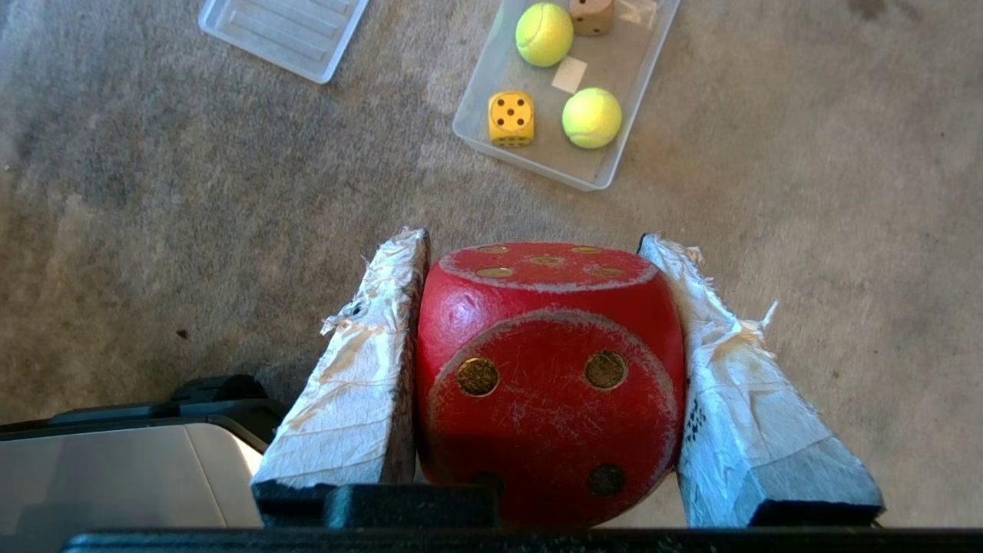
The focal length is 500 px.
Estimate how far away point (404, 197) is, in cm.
61.6
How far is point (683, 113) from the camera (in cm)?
59.9
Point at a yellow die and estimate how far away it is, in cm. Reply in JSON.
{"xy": [510, 104], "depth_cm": 55.8}
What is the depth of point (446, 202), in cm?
61.3
